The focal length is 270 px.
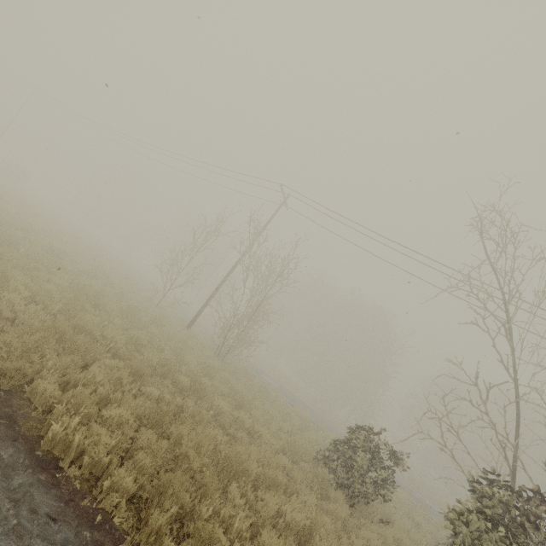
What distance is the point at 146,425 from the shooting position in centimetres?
550

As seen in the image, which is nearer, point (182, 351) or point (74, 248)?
point (182, 351)

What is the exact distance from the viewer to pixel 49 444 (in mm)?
3713

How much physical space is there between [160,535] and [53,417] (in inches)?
85.9

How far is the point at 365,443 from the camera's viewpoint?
9164mm

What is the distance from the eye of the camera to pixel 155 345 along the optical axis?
982 cm

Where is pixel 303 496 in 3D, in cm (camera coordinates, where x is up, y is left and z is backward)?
(-527, -72, -645)

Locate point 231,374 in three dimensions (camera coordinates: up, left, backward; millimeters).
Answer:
(-5187, 2123, -14008)

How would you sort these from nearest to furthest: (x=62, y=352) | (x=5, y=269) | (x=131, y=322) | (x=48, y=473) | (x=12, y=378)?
(x=48, y=473), (x=12, y=378), (x=62, y=352), (x=5, y=269), (x=131, y=322)

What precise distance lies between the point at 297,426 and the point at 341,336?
97.3ft

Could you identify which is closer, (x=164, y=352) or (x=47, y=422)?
(x=47, y=422)

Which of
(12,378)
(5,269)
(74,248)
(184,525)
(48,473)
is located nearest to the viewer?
(48,473)

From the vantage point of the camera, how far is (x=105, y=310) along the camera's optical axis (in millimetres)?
10570

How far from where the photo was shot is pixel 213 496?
4234mm

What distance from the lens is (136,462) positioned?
4223 millimetres

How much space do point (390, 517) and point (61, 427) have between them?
10.5m

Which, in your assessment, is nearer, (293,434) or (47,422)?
(47,422)
